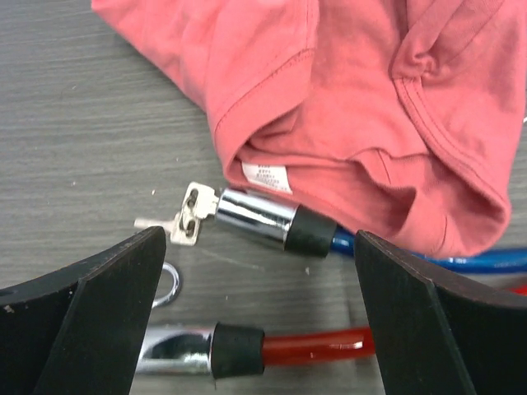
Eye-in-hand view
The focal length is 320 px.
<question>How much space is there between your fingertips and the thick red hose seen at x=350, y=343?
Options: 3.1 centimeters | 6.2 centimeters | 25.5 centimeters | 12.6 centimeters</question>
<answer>6.2 centimeters</answer>
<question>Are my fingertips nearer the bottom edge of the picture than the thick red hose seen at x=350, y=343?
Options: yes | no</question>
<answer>no</answer>
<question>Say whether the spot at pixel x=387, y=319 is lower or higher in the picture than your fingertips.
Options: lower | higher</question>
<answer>lower</answer>
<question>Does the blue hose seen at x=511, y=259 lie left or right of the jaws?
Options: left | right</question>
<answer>right</answer>
